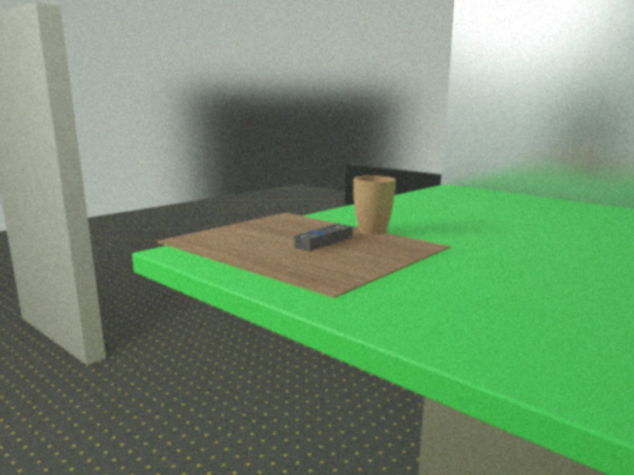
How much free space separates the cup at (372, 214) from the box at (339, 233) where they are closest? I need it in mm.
26

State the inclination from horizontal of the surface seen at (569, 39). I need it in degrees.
90

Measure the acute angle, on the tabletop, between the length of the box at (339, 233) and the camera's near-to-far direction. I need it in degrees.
40

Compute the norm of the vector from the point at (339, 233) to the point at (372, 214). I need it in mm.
64

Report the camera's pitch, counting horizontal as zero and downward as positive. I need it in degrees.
15

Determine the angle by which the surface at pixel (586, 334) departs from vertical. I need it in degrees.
90

